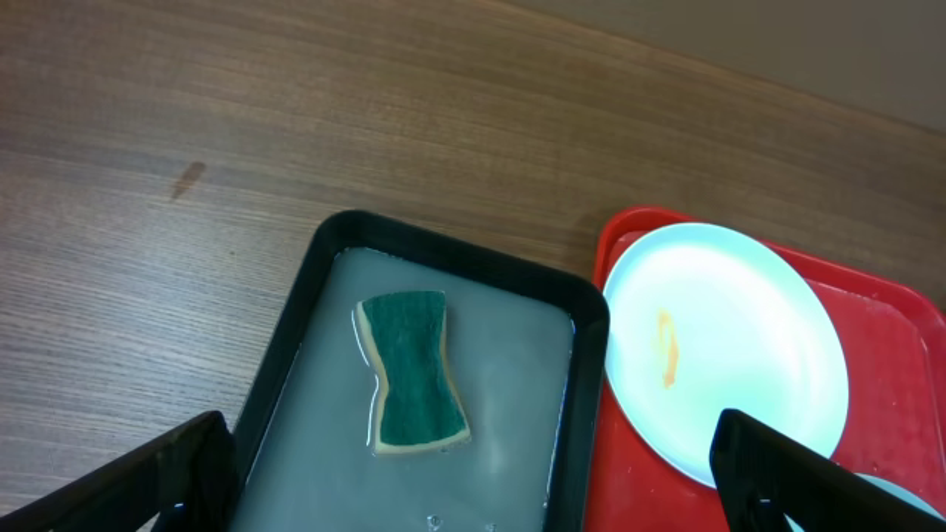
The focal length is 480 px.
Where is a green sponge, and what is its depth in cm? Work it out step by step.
Position in the image: (419, 421)
Edge pixels: (394, 293), (423, 450)
Size in pixels = √((423 - 394)² + (450 - 293)²) = 160 px
True size ≈ 9.1 cm
Depth = focal length · true size / size in pixels = 480 · 9.1 / 160 = 27.3 cm
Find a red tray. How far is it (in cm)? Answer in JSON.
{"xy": [645, 497], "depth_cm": 30.0}
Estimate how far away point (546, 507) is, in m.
0.285
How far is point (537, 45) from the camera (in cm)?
43.4
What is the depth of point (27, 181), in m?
0.306
